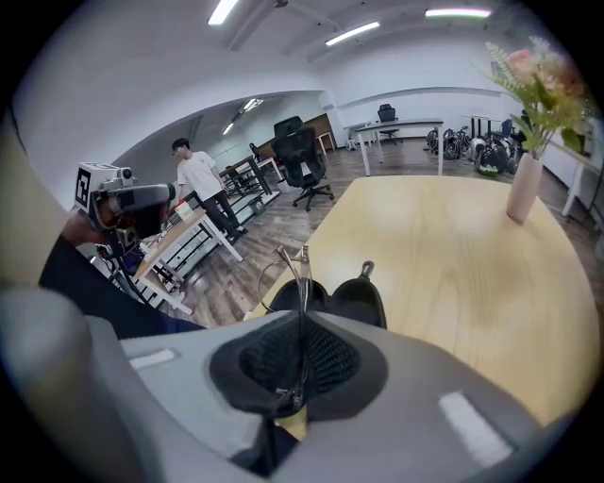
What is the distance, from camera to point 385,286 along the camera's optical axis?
184mm

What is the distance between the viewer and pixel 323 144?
5132mm

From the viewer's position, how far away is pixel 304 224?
1.906 m

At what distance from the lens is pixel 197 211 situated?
1.563m

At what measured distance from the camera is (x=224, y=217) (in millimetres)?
2158

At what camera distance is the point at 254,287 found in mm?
1375

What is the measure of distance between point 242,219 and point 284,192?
1162 millimetres

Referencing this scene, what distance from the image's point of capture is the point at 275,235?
196.9cm

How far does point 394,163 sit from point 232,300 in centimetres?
352.4

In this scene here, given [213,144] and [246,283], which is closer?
[246,283]

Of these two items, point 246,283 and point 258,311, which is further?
point 246,283

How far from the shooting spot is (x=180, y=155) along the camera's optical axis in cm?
136.7

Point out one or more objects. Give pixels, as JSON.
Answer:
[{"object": "black glasses case", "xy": [364, 300]}, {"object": "yellow table", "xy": [453, 274]}]

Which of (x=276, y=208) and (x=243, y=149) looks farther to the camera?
(x=243, y=149)

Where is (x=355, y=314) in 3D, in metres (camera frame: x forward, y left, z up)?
(0.157, -0.063, -0.089)

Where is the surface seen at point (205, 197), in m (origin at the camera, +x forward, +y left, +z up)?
(1.821, 1.453, 0.652)

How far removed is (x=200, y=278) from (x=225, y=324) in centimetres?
111.4

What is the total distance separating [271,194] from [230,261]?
6.371ft
